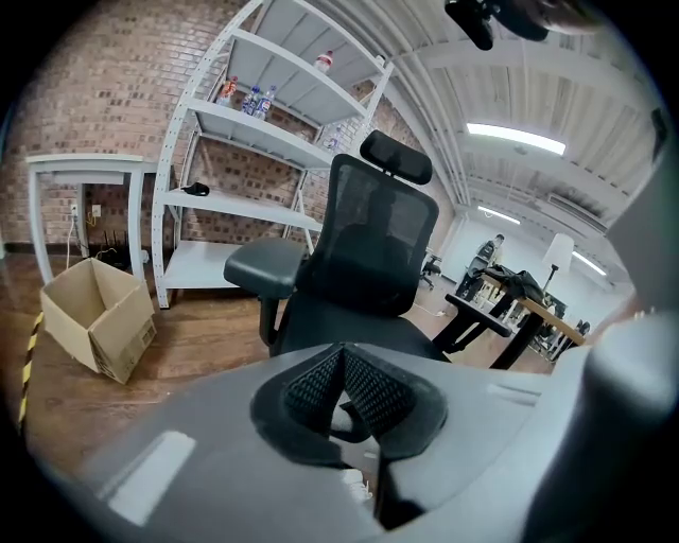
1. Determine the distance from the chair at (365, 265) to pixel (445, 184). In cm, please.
Best guess: 426.2 cm.
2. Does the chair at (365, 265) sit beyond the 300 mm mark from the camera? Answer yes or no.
yes
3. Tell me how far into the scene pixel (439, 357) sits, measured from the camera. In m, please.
It's roughly 0.398 m from the lens.
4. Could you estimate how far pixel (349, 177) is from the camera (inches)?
Approximately 22.3 in.
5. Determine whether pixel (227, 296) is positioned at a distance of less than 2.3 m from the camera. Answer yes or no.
yes
